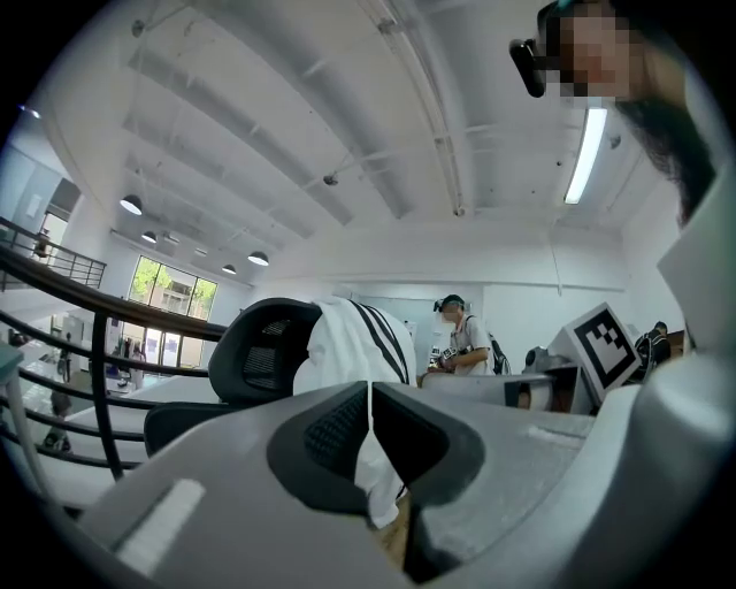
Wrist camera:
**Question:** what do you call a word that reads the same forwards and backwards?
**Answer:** it's called a palindrome.

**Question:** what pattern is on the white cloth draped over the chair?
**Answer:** it has dark stripes running along it.

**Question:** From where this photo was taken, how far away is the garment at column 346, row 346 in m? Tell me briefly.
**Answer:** 0.19 m or so.

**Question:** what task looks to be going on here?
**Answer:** handling a garment on a chair

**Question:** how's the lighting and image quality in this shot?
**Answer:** bright indoor light, fisheye distortion with dark corners

